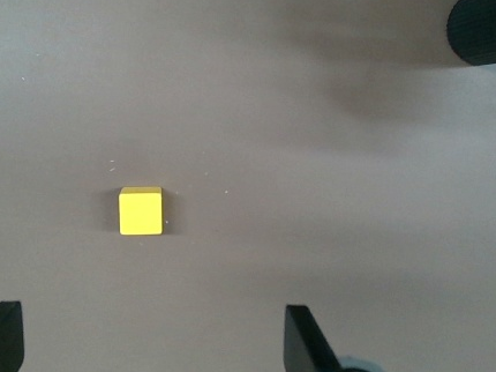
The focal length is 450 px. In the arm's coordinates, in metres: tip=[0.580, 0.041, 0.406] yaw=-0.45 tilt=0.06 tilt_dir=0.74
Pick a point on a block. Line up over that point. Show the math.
Block: pixel (140, 203)
Spot straight below the gripper: (169, 180)
Gap right in the picture: about -0.034 m
Gap up in the picture: about -0.022 m
Picture right, in the arm's axes = (cos(yaw), sin(yaw)) = (cos(-0.45), sin(-0.45)) = (0.900, -0.435)
Picture up, in the arm's axes = (-sin(yaw), cos(yaw)) = (0.435, 0.900)
Move = gap right * picture right + gap up * picture up = -0.034 * (0.900, -0.435) + (-0.022) * (0.435, 0.900) = (-0.040, -0.005) m
Target = tip + move = (0.580, 0.041) + (-0.040, -0.005) = (0.540, 0.036) m
Length of the move = sqrt((-0.040)^2 + (-0.005)^2) = 0.040 m
Lined up before moving (within 0.02 m)? 0.040 >= 0.02, so no
